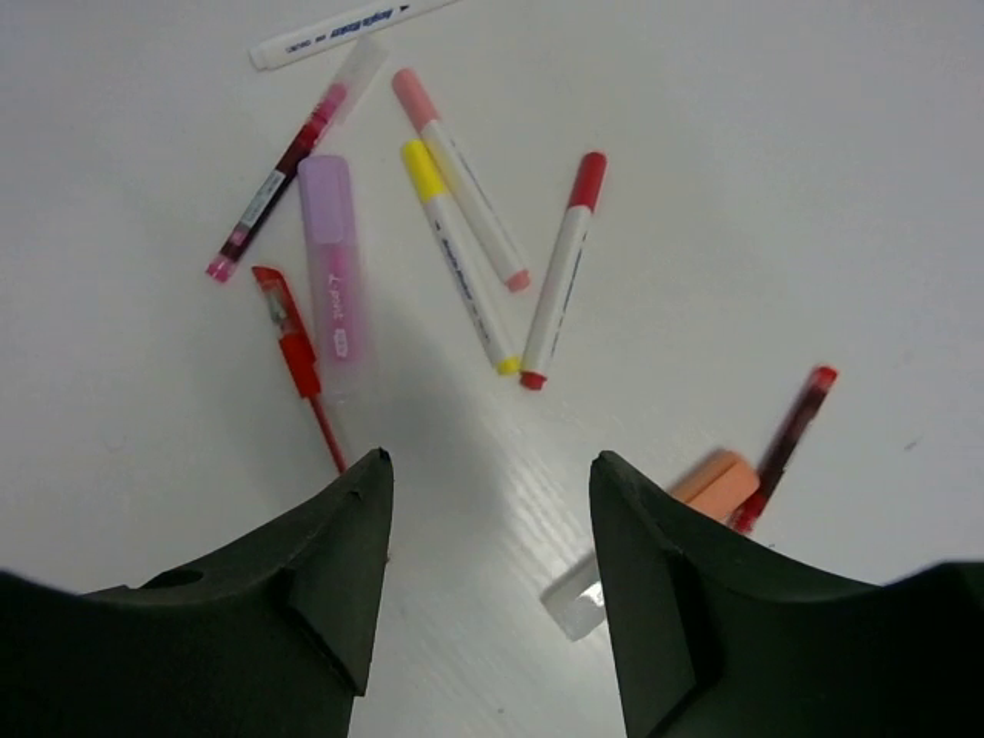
With respect to the red pen at pixel <366, 57>, does a leftward slide of the gripper in the camera image move it toward it or away from it? Answer in JSON.
=> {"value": "toward it"}
Which is safer from a crop that removes the bottom part of the photo, the red pen at pixel <366, 57> or the white pen at pixel <425, 176>? Answer in JSON.
=> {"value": "the red pen"}
